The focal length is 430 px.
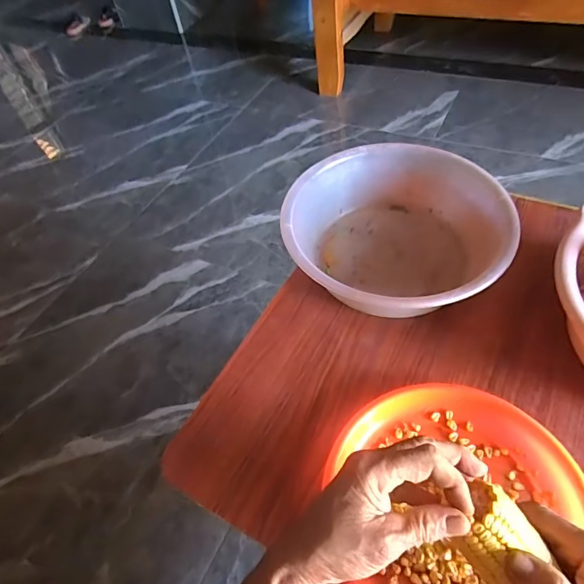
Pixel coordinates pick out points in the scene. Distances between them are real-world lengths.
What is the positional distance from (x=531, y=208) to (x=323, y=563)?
1.931 feet

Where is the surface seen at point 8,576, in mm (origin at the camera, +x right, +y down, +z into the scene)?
(-549, 550, 836)

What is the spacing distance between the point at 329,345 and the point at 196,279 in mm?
771

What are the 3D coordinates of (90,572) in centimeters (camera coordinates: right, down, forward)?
(-38.2, 53.2, 82.0)

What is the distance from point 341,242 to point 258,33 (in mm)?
2240

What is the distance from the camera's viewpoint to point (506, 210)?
1.761 ft

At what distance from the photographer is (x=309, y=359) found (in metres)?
0.534

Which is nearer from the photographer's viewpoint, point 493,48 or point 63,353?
point 63,353

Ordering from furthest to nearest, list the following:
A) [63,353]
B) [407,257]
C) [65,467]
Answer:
1. [63,353]
2. [65,467]
3. [407,257]

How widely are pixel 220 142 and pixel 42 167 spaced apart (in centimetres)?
65.6

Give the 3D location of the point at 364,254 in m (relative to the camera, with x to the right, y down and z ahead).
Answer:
(0.105, -0.054, 0.624)

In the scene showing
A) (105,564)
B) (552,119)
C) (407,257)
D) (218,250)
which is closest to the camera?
(407,257)

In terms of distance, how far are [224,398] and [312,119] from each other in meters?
1.474

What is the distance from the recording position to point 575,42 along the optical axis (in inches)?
67.01

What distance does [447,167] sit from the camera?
0.618m

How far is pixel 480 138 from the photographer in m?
1.565

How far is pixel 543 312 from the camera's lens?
534mm

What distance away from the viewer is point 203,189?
58.86 inches

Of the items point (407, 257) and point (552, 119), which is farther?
point (552, 119)

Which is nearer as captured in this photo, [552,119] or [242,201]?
[242,201]

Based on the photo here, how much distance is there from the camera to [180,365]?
3.558 ft

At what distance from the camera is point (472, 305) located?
55.5 centimetres

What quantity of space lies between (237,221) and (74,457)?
2.560 ft
